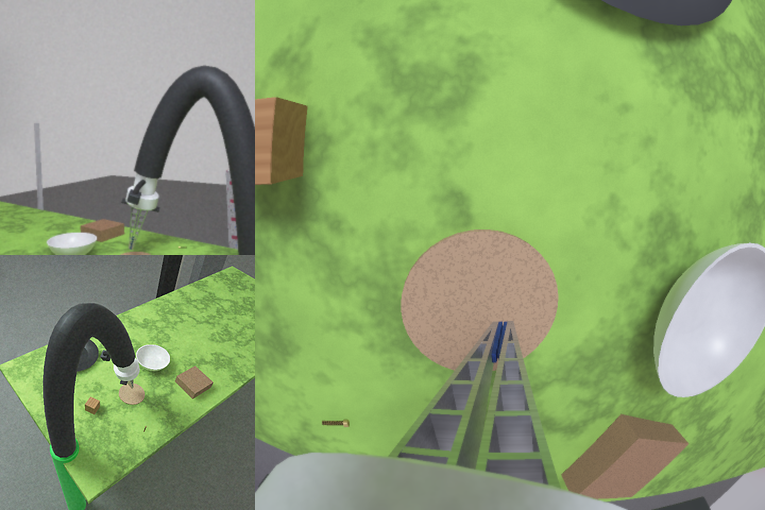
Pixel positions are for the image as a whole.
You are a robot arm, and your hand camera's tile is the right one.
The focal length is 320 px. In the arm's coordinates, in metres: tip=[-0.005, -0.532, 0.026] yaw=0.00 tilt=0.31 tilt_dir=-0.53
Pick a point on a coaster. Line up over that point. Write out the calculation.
Coaster: pixel (477, 294)
Spot straight below the gripper: (495, 304)
Error right in the image ≈ -0.010 m
Error up in the image ≈ 0.008 m
Image right, in the arm's axes = (cos(yaw), sin(yaw)) = (cos(0.00), sin(0.00)) = (1.000, 0.000)
Image up, in the arm's axes = (-sin(yaw), cos(yaw)) = (0.000, 1.000)
Move = error right * image right + error up * image up = -0.010 * (1.000, 0.000) + 0.008 * (0.000, 1.000) = (-0.010, 0.008) m
New position = tip + move = (-0.005, -0.532) + (-0.010, 0.008) = (-0.015, -0.524) m
Length of the move = sqrt((-0.010)^2 + 0.008^2) = 0.013 m
Lined up to begin with (within 0.02 m)? 0.013 < 0.02, so yes
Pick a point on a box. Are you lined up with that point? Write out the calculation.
Box: pixel (624, 458)
Spot straight below the gripper: (495, 304)
Error right in the image ≈ 0.097 m
Error up in the image ≈ -0.174 m
Image right, in the arm's axes = (cos(yaw), sin(yaw)) = (cos(0.00), sin(0.00)) = (1.000, 0.000)
Image up, in the arm's axes = (-sin(yaw), cos(yaw)) = (0.000, 1.000)
Move = error right * image right + error up * image up = 0.097 * (1.000, 0.000) + (-0.174) * (0.000, 1.000) = (0.097, -0.174) m
New position = tip + move = (-0.005, -0.532) + (0.097, -0.174) = (0.092, -0.706) m
Length of the move = sqrt(0.097^2 + (-0.174)^2) = 0.199 m
Lined up (within 0.02 m)? 0.199 >= 0.02, so no
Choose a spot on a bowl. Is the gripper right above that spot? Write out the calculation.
Bowl: pixel (713, 318)
Spot straight below the gripper: (495, 304)
Error right in the image ≈ 0.199 m
Error up in the image ≈ -0.058 m
Image right, in the arm's axes = (cos(yaw), sin(yaw)) = (cos(0.00), sin(0.00)) = (1.000, 0.000)
Image up, in the arm's axes = (-sin(yaw), cos(yaw)) = (0.000, 1.000)
Move = error right * image right + error up * image up = 0.199 * (1.000, 0.000) + (-0.058) * (0.000, 1.000) = (0.199, -0.058) m
New position = tip + move = (-0.005, -0.532) + (0.199, -0.058) = (0.194, -0.590) m
Length of the move = sqrt(0.199^2 + (-0.058)^2) = 0.207 m
Lined up (within 0.02 m)? 0.207 >= 0.02, so no
